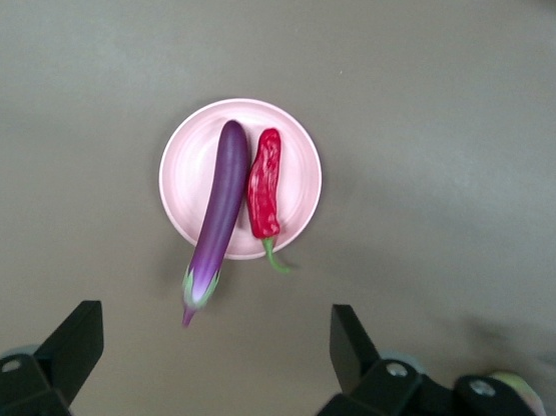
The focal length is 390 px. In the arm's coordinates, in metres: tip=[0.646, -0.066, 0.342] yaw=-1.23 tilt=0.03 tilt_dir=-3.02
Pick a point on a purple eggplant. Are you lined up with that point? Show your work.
Purple eggplant: pixel (220, 206)
Going straight down, the gripper lands at: (234, 203)
Gap right in the picture ≈ -0.016 m
Gap up in the picture ≈ -0.003 m
Picture right, in the arm's axes = (cos(yaw), sin(yaw)) = (cos(-1.23), sin(-1.23)) = (0.334, -0.942)
Picture up, in the arm's axes = (-sin(yaw), cos(yaw)) = (0.942, 0.334)
Move = gap right × picture right + gap up × picture up = -0.016 × (0.334, -0.942) + (-0.003) × (0.942, 0.334) = (-0.008, 0.014) m
Target = tip + move = (0.646, -0.066) + (-0.008, 0.014) = (0.638, -0.052) m
Length of the move = √((-0.008)² + 0.014²) = 0.016 m
Lined up (within 0.02 m)? 0.016 < 0.02, so yes
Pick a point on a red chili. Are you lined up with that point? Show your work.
Red chili: pixel (263, 185)
Going straight down, the gripper lands at: (234, 203)
Gap right in the picture ≈ 0.035 m
Gap up in the picture ≈ 0.019 m
Picture right, in the arm's axes = (cos(yaw), sin(yaw)) = (cos(-1.23), sin(-1.23)) = (0.334, -0.942)
Picture up, in the arm's axes = (-sin(yaw), cos(yaw)) = (0.942, 0.334)
Move = gap right × picture right + gap up × picture up = 0.035 × (0.334, -0.942) + 0.019 × (0.942, 0.334) = (0.030, -0.027) m
Target = tip + move = (0.646, -0.066) + (0.030, -0.027) = (0.676, -0.093) m
Length of the move = √(0.030² + (-0.027)²) = 0.040 m
Lined up (within 0.02 m)? 0.040 ≥ 0.02, so no
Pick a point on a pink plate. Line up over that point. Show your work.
Pink plate: pixel (189, 170)
Going straight down, the gripper lands at: (234, 203)
Gap right in the picture ≈ -0.057 m
Gap up in the picture ≈ 0.036 m
Picture right, in the arm's axes = (cos(yaw), sin(yaw)) = (cos(-1.23), sin(-1.23)) = (0.334, -0.942)
Picture up, in the arm's axes = (-sin(yaw), cos(yaw)) = (0.942, 0.334)
Move = gap right × picture right + gap up × picture up = -0.057 × (0.334, -0.942) + 0.036 × (0.942, 0.334) = (0.015, 0.066) m
Target = tip + move = (0.646, -0.066) + (0.015, 0.066) = (0.661, 0.000) m
Length of the move = √(0.015² + 0.066²) = 0.068 m
Lined up already (within 0.02 m)? 0.068 ≥ 0.02, so no
